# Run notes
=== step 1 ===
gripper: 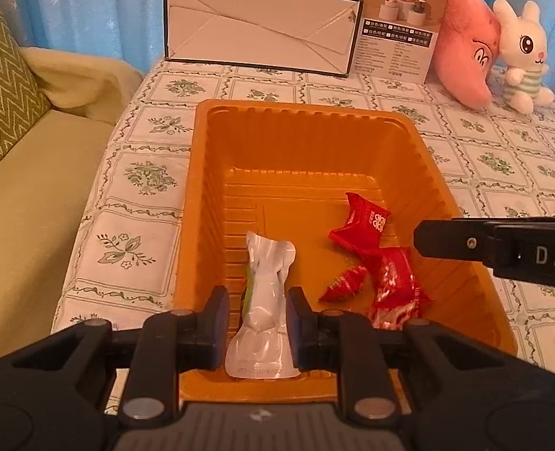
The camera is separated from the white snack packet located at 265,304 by 0.270 m.
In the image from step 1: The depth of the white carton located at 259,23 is 0.498 m.
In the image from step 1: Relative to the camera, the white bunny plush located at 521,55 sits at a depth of 0.506 m.
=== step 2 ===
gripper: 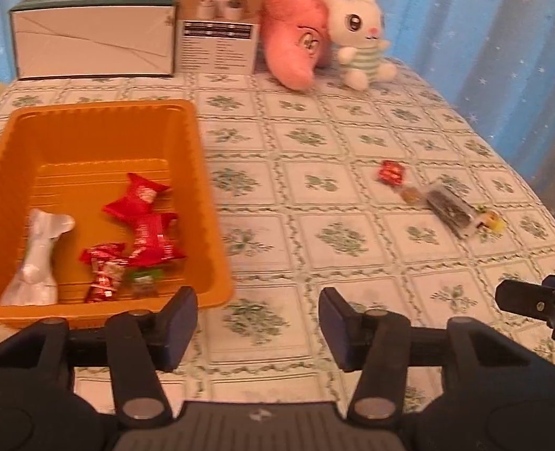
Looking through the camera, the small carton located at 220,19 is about 0.562 m away.
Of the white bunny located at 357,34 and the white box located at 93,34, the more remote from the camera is the white bunny.
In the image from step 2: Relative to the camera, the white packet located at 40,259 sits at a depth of 0.292 m.
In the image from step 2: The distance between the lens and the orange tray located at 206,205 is 0.318 m.
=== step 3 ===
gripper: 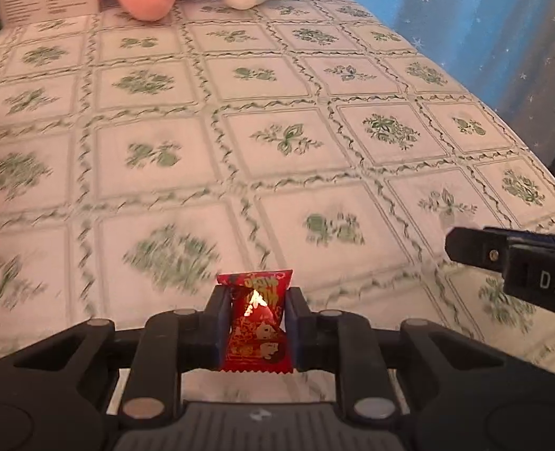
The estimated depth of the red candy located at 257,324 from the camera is 0.134 m.
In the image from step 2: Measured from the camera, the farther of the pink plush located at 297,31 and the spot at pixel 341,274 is the pink plush located at 297,31.
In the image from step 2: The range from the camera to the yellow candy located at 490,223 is 0.459 m.
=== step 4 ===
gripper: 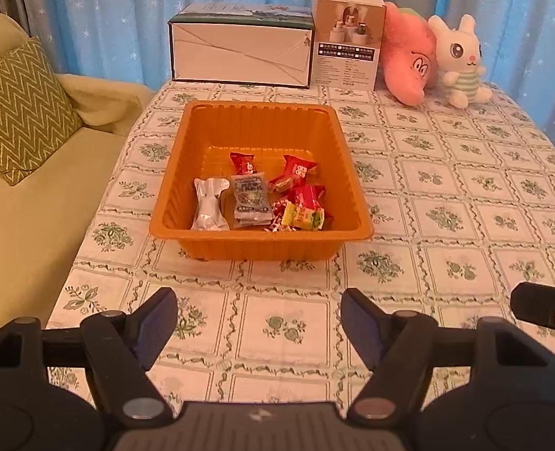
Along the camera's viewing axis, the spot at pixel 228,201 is 0.489 m out.
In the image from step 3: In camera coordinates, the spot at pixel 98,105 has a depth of 0.285 m.
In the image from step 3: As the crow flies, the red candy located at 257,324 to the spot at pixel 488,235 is 0.124 m.
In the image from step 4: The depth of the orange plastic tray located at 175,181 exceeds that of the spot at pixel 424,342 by 0.341 m.
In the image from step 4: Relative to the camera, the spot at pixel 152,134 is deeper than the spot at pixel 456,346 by 0.504 m.
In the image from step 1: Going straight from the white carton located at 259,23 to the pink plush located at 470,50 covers 0.340 m.
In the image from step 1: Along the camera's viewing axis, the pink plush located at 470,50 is 0.535 m out.
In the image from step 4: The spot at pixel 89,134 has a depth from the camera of 1.198 m.
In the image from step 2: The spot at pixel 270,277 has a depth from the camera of 0.361 m.
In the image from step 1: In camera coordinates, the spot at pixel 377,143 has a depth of 0.392 m.
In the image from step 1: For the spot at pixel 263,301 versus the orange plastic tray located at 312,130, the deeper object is the orange plastic tray located at 312,130.
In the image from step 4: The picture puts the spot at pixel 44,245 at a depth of 0.853 m.
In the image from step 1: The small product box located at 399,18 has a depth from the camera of 0.505 m.
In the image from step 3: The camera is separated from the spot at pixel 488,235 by 0.179 m.
